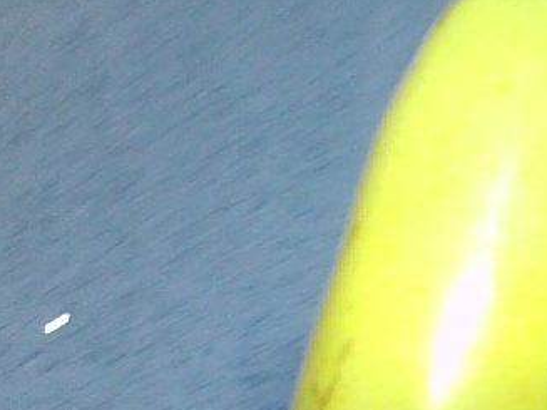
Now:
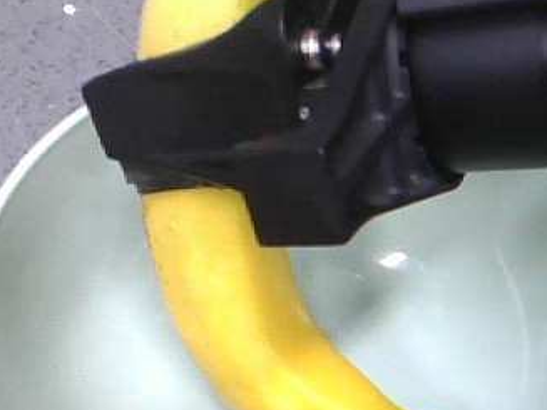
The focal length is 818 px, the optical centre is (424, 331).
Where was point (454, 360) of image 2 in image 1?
out of view
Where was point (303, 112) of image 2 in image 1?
out of view
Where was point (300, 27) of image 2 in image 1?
out of view
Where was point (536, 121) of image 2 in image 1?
out of view
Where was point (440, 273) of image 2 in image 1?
out of view
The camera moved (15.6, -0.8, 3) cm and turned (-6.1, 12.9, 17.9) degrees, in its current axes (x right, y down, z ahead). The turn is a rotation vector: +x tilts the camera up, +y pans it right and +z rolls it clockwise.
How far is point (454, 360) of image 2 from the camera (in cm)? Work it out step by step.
In image 1: out of view, so can't triangulate
Estimated depth: about 31.5 cm
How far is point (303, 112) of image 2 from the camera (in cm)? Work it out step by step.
In image 1: out of view, so can't triangulate
Estimated depth: about 18.0 cm
